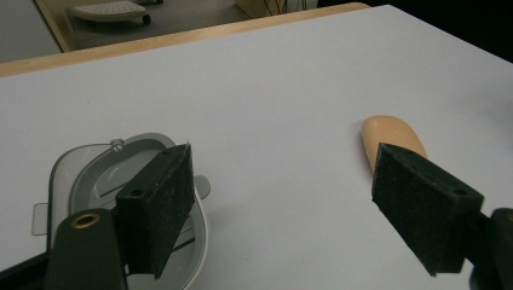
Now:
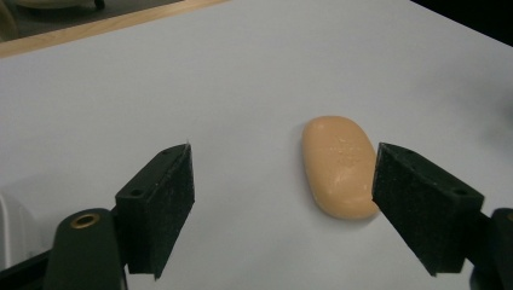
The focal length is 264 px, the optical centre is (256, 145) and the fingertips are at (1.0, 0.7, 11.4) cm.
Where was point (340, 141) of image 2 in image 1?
[391, 138]
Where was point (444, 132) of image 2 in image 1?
[479, 139]
